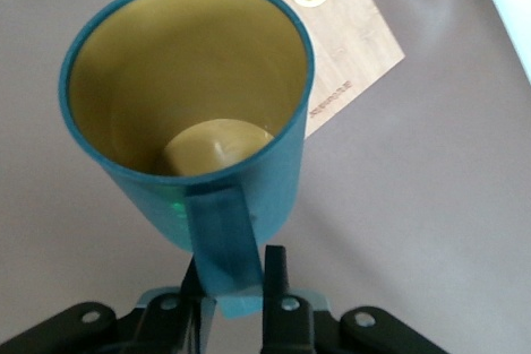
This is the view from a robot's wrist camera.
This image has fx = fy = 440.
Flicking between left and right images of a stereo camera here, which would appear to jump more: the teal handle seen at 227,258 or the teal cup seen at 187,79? The teal handle
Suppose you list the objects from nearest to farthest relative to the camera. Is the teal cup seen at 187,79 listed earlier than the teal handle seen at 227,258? No
